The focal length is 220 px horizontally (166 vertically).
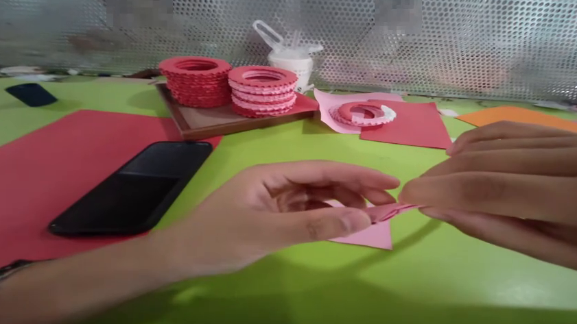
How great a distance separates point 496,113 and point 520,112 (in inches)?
2.96

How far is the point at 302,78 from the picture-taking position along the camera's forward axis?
48.7cm

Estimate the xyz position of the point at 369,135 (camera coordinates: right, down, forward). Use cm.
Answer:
(13.8, -5.9, 34.6)

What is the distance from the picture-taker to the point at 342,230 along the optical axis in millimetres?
91

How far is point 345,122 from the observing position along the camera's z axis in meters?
0.374

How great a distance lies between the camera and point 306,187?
0.139 metres

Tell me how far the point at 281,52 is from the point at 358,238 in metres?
0.462

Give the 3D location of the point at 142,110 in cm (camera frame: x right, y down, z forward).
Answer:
(-25.5, -12.4, 44.2)

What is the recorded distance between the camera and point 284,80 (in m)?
0.357

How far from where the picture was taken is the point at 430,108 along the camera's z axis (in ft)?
1.355

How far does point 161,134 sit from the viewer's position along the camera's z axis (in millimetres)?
379

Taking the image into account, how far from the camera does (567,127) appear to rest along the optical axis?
33.7 cm

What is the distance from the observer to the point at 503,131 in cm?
8.9

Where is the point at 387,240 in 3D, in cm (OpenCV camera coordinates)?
(8.9, 9.2, 18.6)
